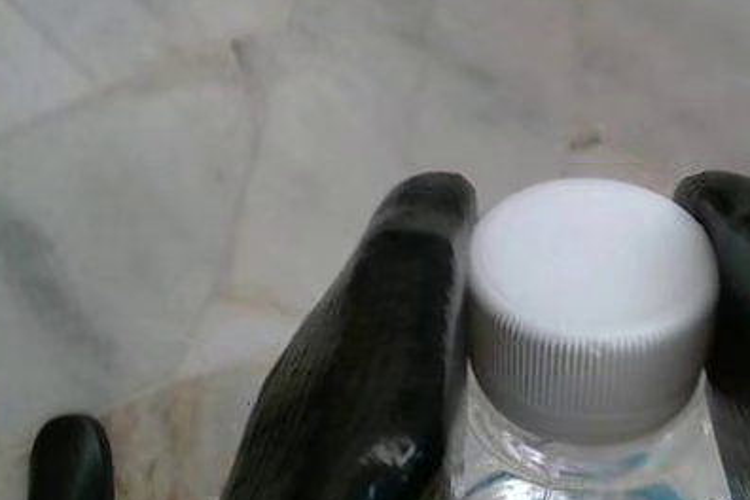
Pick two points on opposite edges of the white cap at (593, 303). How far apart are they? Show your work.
Real size ≈ 3.1 cm
Edges: (593, 178), (593, 442)
Size in the image = 442 - 178 = 264 px
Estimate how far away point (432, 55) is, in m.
0.838
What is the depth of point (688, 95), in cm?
83.8
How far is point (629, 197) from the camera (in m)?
0.092
